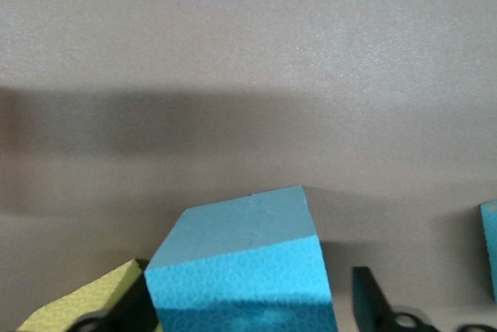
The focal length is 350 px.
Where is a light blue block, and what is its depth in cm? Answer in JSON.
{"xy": [238, 280], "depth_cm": 10.9}
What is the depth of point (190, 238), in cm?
12.7
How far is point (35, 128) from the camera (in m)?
0.16
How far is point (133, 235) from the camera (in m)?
0.17
